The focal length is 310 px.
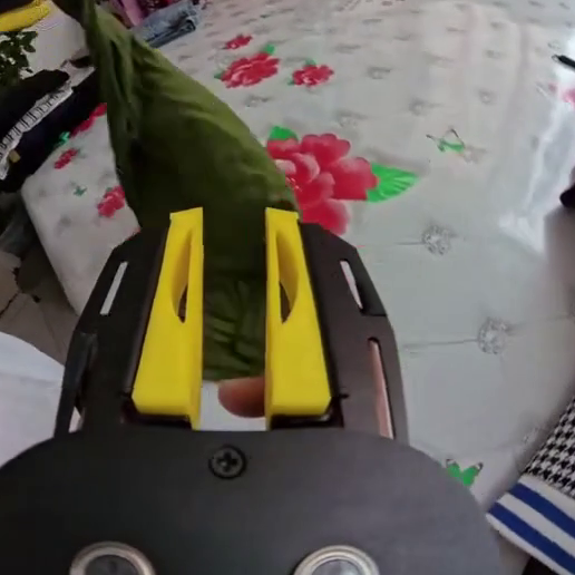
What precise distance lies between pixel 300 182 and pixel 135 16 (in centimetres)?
163.8

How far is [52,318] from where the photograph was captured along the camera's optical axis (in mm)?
1676

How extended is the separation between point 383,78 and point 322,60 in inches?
7.67

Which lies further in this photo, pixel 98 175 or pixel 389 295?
pixel 98 175

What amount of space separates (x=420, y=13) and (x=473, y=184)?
0.682 m

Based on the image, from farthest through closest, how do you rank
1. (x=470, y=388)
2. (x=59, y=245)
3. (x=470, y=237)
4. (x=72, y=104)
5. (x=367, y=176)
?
1. (x=72, y=104)
2. (x=59, y=245)
3. (x=367, y=176)
4. (x=470, y=237)
5. (x=470, y=388)

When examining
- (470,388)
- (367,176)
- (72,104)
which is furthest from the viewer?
(72,104)

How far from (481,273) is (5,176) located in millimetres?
1420

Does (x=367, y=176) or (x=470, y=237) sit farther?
(x=367, y=176)

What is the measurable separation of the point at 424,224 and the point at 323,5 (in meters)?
0.982

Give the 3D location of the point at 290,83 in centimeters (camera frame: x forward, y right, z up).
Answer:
(68.9, 2.9, 50.8)

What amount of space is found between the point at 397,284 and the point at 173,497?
1.430 ft

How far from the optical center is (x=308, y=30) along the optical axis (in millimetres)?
784

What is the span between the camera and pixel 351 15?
0.771 metres

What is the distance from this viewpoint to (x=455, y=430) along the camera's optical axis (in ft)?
1.173

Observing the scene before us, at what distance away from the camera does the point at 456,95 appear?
545mm

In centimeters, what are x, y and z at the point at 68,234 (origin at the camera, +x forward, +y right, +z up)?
(66.5, -55.7, 11.7)

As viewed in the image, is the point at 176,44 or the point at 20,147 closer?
the point at 20,147

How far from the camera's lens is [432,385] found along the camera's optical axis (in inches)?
15.16

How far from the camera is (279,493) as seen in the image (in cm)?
5.0

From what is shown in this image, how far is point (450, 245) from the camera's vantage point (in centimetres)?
44.4

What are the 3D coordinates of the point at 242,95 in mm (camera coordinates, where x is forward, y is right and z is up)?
(717, -101, 501)

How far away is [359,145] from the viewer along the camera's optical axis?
0.556 metres
